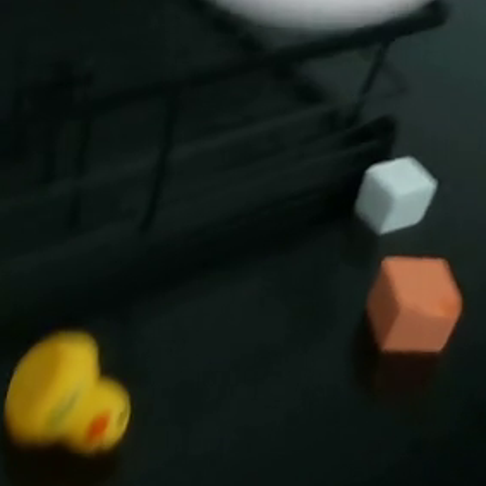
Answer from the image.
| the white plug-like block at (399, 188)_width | 5.0 cm |
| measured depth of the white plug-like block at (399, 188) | 62.2 cm |
